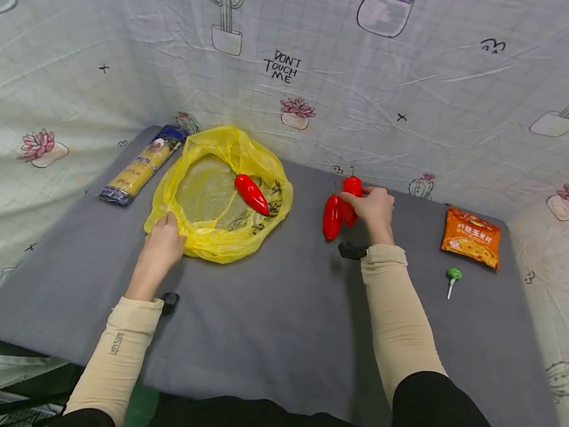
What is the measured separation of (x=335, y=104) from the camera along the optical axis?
0.59 meters

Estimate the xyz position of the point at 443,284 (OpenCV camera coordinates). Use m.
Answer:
(0.343, 0.170, 0.620)

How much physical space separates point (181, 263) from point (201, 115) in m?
0.41

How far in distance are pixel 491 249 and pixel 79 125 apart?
942 mm

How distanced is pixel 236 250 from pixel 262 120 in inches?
14.18

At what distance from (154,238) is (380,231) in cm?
38.2

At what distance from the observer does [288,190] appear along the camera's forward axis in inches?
24.68

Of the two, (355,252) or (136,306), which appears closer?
(136,306)

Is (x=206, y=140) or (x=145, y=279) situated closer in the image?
(x=145, y=279)

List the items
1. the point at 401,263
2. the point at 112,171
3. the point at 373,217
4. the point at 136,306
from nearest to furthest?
1. the point at 136,306
2. the point at 401,263
3. the point at 373,217
4. the point at 112,171

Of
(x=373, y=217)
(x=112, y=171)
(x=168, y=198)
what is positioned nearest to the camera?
(x=373, y=217)

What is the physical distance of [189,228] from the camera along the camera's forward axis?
0.56m

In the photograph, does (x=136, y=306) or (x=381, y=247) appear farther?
(x=381, y=247)

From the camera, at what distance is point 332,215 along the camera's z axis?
64.3cm

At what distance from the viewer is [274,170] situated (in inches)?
26.13

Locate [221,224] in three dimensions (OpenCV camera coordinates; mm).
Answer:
(-141, 26, 611)

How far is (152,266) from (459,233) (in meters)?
0.68

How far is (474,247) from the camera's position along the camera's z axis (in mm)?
674

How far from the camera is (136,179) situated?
606mm

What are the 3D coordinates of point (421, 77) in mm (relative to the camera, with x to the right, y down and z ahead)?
(246, -271, 517)

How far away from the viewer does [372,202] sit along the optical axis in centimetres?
52.2

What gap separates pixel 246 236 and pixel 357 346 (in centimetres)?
31.3

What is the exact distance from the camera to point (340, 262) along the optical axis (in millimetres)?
616
